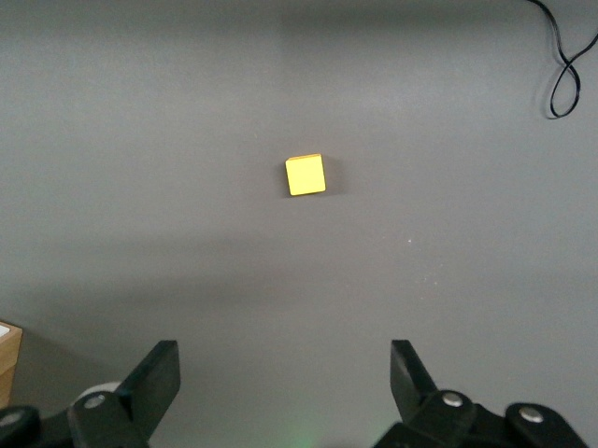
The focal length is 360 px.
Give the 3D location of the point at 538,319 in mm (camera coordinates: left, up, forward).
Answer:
(-400, -159, 604)

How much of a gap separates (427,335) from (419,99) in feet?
1.27

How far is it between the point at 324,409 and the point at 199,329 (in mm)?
273

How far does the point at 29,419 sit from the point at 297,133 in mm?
493

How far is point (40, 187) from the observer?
584 millimetres

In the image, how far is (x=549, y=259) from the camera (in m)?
0.58

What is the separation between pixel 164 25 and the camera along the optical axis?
0.52 meters

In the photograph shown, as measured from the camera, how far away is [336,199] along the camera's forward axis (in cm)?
56.8

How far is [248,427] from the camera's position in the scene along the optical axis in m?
0.68

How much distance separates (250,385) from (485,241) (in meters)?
0.48

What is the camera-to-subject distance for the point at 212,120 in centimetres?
54.7

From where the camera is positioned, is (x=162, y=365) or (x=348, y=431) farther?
(x=348, y=431)

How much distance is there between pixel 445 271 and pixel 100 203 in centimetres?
57.4

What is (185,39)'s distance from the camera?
521 millimetres

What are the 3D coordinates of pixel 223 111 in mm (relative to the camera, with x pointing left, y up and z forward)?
(117, 172, 543)

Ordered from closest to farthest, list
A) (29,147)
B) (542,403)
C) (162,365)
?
(162,365)
(29,147)
(542,403)

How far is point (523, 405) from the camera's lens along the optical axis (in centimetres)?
10.3

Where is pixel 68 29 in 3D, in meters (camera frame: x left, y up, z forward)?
(0.341, 0.287, 0.524)

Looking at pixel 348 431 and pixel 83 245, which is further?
pixel 348 431

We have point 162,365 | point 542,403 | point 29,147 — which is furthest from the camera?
point 542,403

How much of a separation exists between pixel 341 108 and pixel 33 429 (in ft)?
1.68

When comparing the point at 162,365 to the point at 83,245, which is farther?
the point at 83,245

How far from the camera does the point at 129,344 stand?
0.65 m
